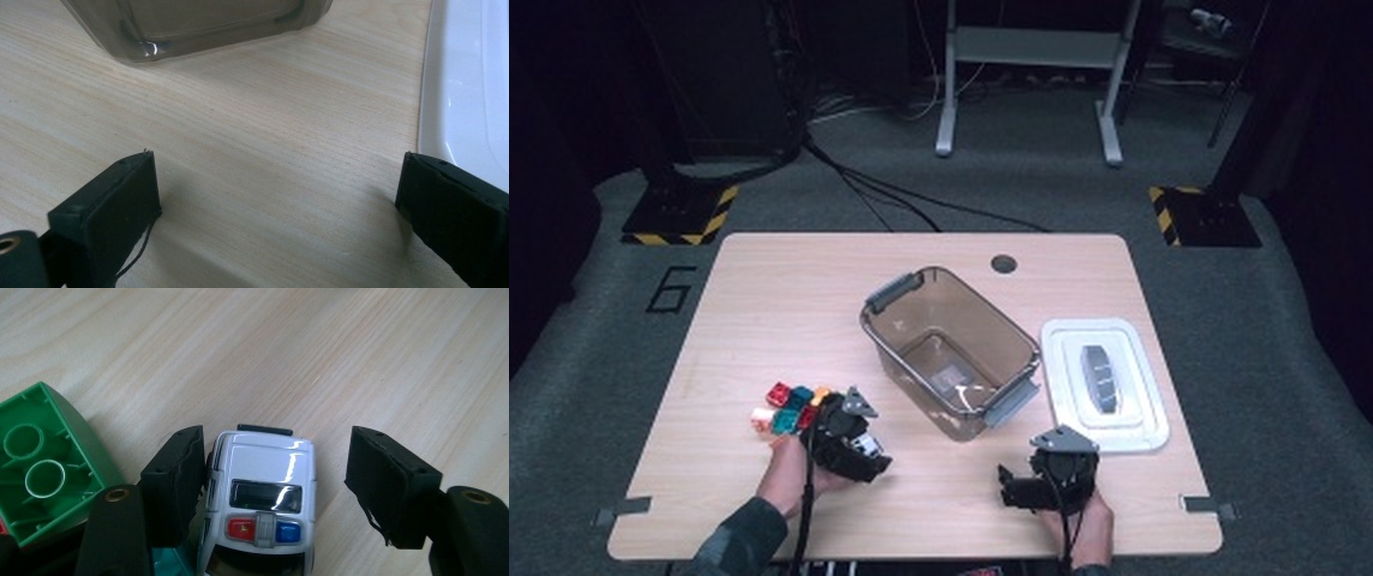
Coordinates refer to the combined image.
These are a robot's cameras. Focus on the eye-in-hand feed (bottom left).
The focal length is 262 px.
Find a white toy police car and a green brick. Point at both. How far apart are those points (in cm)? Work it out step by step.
White toy police car: pixel (260, 491), depth ≈ 7.7 cm
Green brick: pixel (40, 462), depth ≈ 8.9 cm
Offset in the image plane ≈ 7.6 cm
Depth offset = 8.9 - 7.7 = 1.2 cm
Distance = sqrt(offset in the image plane^2 + depth offset^2) = sqrt(7.6^2 + 1.2^2) = 7.7 cm
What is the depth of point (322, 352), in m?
0.132
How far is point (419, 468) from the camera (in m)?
0.065
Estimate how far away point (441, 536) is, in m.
0.061
